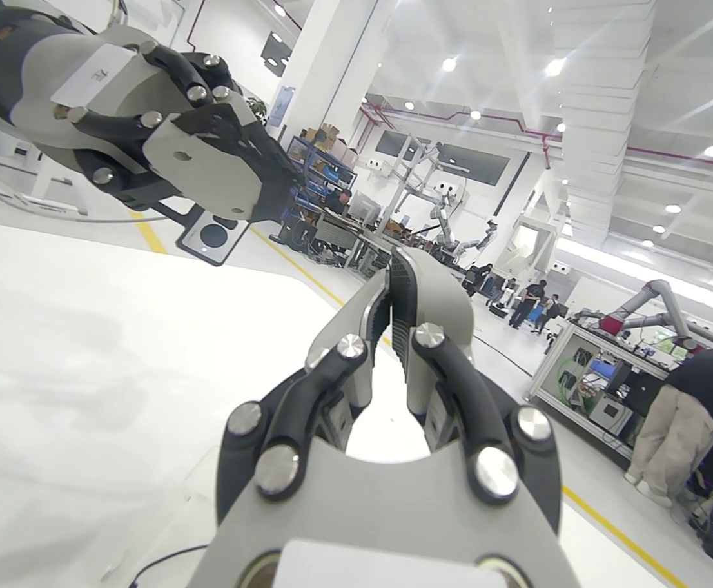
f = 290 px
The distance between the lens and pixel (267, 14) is 5.79 metres.
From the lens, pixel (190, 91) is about 0.14 metres away.
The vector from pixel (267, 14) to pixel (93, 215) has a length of 6.39 metres.
